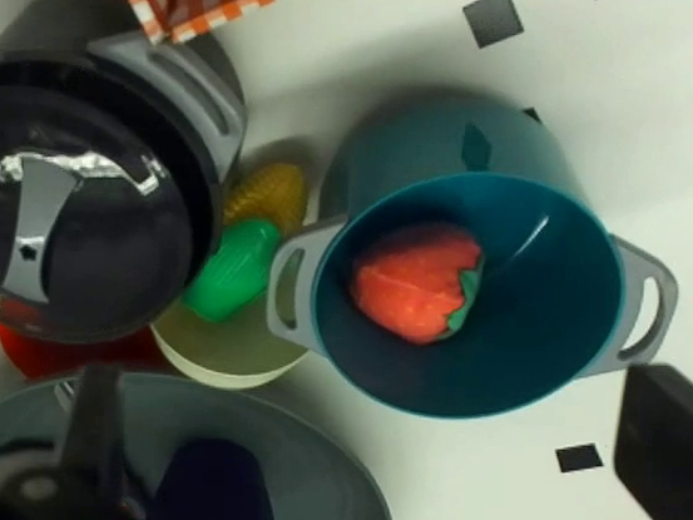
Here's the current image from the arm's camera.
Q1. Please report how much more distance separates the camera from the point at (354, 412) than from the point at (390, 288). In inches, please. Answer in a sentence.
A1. The distance from the camera to the point at (354, 412) minus the distance to the point at (390, 288) comes out to 4 inches.

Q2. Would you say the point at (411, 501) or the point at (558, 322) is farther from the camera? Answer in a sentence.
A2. Comparing how far the point at (411, 501) and the point at (558, 322) are from the camera, the farther is the point at (411, 501).

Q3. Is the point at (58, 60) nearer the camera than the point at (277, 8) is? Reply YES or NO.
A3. YES

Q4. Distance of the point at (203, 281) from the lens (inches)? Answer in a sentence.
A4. From the lens, the point at (203, 281) is about 16 inches away.

